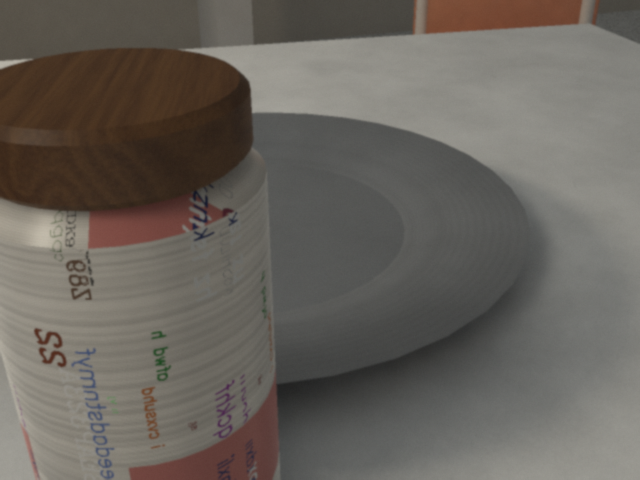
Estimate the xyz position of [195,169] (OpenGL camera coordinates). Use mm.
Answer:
(-22, 13, -130)

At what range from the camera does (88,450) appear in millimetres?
150

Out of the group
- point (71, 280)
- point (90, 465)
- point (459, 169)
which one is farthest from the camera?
point (459, 169)

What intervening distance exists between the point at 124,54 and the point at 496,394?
6.23 inches

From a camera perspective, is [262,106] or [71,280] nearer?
[71,280]

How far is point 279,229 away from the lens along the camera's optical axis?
333 millimetres

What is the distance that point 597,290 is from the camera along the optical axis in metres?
0.295

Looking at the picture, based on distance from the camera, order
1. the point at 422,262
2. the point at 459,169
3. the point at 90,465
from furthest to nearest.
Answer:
the point at 459,169, the point at 422,262, the point at 90,465

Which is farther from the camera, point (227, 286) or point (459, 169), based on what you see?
point (459, 169)

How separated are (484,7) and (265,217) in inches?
66.46

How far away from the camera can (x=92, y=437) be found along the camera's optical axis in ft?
0.486

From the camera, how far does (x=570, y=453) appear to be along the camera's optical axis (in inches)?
8.58

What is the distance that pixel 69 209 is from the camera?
0.127 metres

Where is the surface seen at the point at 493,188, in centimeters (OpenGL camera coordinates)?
(8.2, 2.4, -34.7)

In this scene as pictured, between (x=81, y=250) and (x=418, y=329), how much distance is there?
147mm

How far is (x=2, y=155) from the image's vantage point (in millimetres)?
123

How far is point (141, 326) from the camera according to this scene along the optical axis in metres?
0.136

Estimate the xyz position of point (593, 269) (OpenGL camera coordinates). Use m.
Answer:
(0.116, -0.012, -0.309)

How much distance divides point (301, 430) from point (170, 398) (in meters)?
0.089

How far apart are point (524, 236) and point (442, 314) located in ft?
0.226

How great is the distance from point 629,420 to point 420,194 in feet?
0.509

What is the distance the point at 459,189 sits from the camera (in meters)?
0.351

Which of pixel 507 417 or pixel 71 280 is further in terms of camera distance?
pixel 507 417
